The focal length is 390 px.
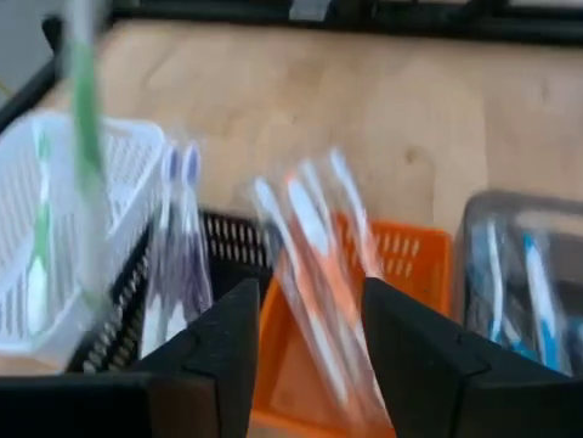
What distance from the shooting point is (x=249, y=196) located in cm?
28.4

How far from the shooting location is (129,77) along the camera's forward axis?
50.8 centimetres

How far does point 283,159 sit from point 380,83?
0.167 m

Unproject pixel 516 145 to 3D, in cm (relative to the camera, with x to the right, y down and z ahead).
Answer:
(22.5, -7.4, 40.4)

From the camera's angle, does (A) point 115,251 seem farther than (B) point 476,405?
Yes

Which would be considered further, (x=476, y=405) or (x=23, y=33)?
(x=23, y=33)

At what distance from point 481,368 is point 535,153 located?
0.404 m

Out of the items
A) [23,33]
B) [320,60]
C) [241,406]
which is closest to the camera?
[241,406]

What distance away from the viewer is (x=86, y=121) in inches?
6.23

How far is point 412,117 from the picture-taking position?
1.428 ft

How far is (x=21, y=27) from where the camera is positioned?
2365mm

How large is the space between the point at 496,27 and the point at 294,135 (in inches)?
11.86

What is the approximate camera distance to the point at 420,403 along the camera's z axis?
0.074 m

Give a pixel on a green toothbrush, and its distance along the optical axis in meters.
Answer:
(84,135), 0.160 meters

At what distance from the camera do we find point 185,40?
553 millimetres

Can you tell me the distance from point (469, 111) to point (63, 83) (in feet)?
1.656

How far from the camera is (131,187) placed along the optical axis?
373 mm

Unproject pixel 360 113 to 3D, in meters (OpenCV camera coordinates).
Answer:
(0.076, -0.117, 0.443)
